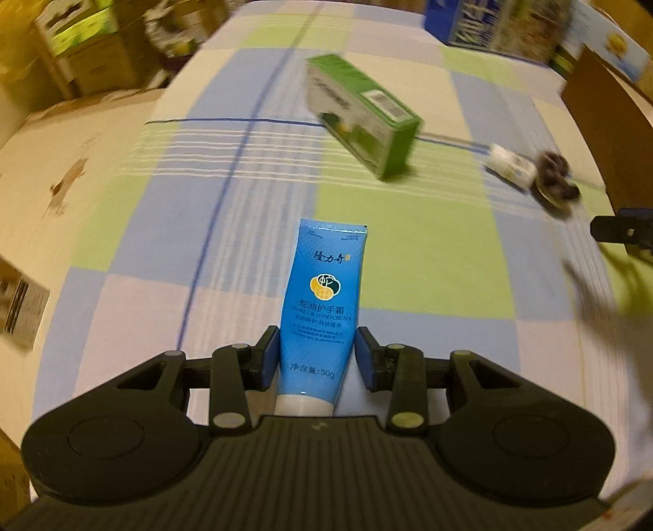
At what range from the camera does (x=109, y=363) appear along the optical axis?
0.513 feet

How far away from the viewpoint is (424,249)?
0.207m

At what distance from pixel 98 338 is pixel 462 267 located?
260 mm

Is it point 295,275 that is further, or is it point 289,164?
point 289,164

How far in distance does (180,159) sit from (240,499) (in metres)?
0.267

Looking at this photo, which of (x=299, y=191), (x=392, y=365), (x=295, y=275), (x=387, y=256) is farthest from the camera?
(x=299, y=191)

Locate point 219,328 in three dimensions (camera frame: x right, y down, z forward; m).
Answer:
(-0.061, 0.041, 0.174)

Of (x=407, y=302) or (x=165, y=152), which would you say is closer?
(x=407, y=302)

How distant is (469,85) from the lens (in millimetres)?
325

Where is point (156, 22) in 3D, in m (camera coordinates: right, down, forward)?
(-0.538, -0.781, 0.662)

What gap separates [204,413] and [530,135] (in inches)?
16.78

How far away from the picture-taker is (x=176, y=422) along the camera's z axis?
0.181 ft

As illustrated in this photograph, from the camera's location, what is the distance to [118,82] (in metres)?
0.764

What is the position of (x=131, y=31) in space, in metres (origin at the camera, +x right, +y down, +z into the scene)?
(-0.621, -0.755, 0.644)

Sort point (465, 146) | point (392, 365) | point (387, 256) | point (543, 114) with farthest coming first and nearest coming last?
point (543, 114) → point (465, 146) → point (387, 256) → point (392, 365)

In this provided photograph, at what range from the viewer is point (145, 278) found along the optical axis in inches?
7.37

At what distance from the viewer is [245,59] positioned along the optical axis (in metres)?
0.328

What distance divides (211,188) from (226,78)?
17.9 cm

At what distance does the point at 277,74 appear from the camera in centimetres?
30.9

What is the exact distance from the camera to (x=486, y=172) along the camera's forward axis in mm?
250

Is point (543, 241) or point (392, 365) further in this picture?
point (543, 241)

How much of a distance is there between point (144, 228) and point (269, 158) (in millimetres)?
117

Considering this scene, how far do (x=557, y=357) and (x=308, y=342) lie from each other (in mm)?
185
